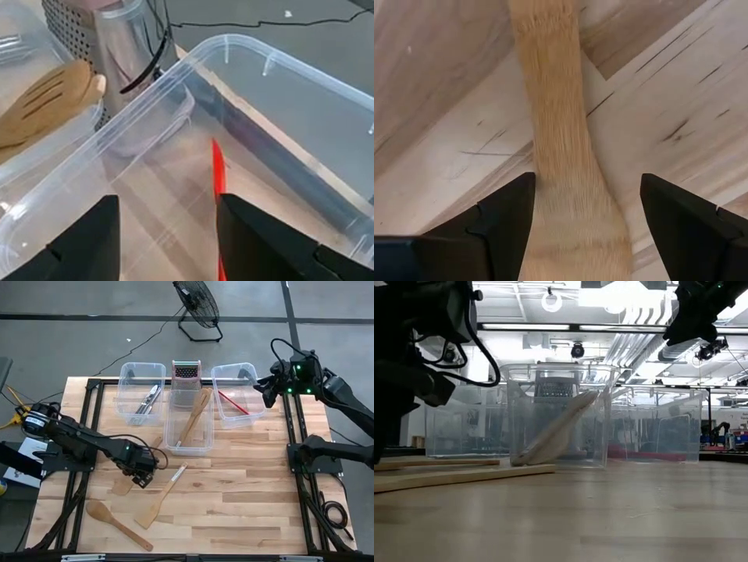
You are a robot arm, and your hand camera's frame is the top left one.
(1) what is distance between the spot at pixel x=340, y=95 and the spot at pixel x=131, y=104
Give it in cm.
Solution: roughly 14.9 centimetres
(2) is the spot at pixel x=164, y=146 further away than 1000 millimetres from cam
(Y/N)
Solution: N.
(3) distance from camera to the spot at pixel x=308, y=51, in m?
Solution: About 1.716 metres.
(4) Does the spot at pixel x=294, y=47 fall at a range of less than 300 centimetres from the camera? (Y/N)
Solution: Y.
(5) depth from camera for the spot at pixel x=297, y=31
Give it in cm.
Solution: I'd say 178.6 centimetres.
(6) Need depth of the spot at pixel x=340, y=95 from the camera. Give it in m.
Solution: I'd estimate 0.296 metres.
